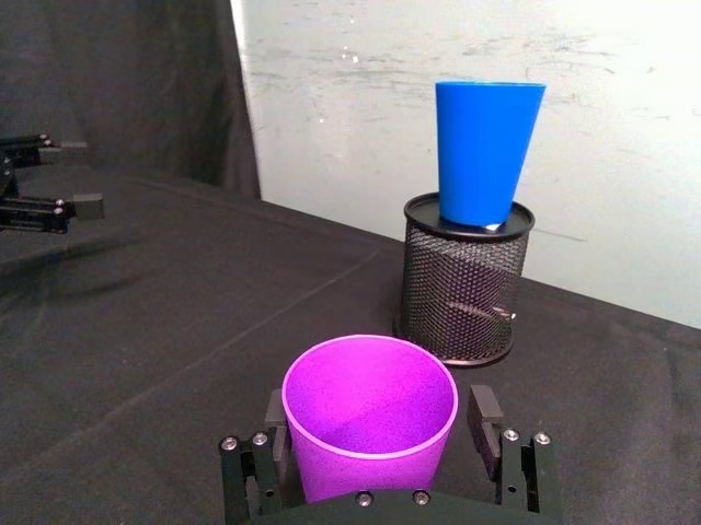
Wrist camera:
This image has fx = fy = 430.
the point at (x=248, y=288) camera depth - 15.2 in.
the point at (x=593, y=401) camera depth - 10.3 in.
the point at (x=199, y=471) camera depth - 8.5 in.
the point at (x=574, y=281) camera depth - 25.7 in.
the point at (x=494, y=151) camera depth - 9.5 in.
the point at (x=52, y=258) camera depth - 17.4 in.
